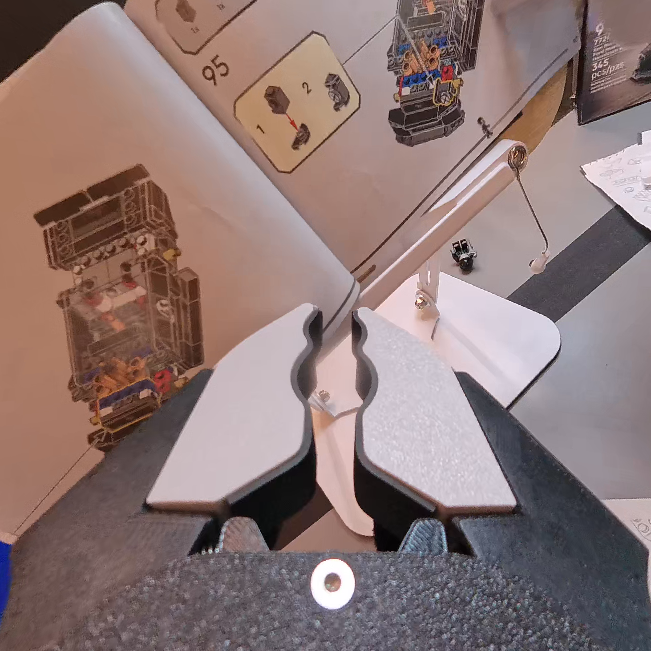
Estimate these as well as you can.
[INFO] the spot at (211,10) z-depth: 126 millimeters.
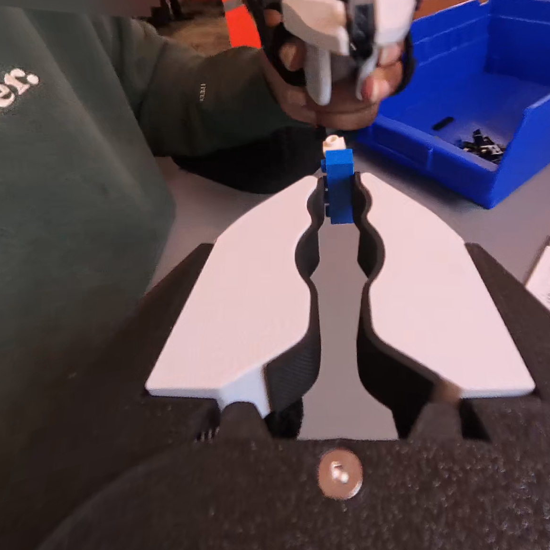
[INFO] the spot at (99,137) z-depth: 278 millimeters.
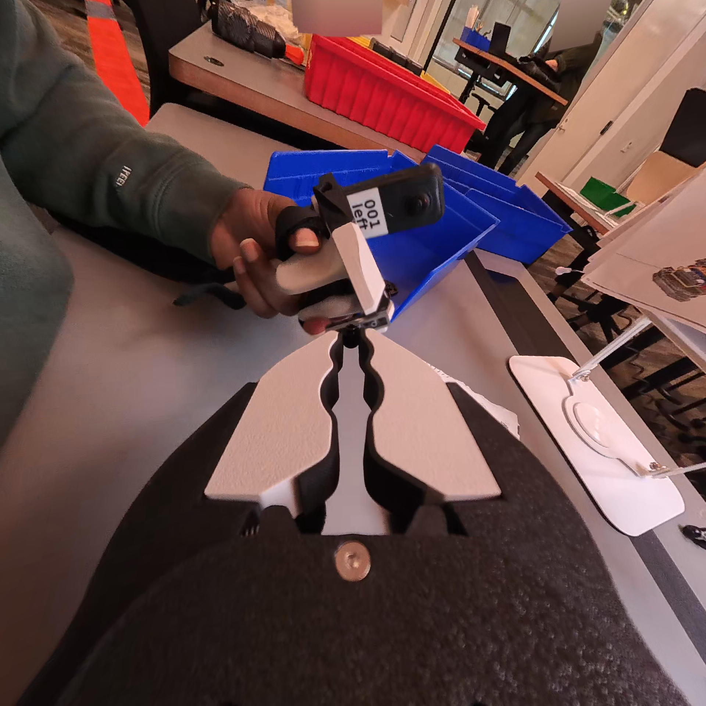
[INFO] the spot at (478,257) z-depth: 613 millimeters.
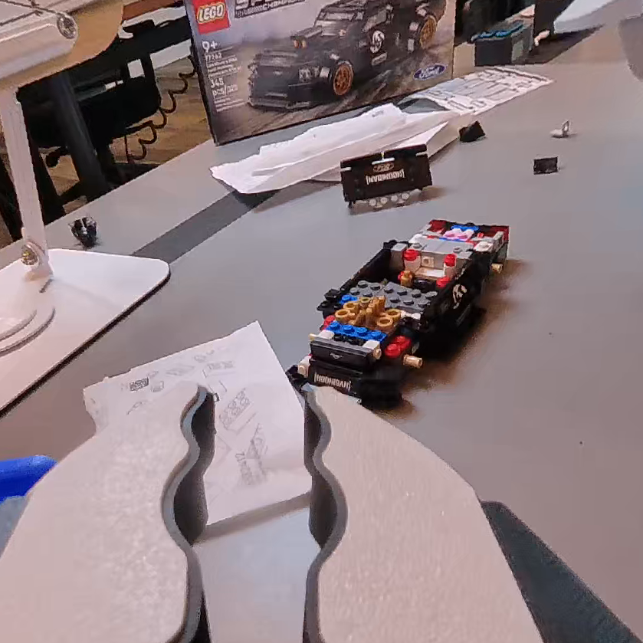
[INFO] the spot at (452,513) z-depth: 90 millimeters.
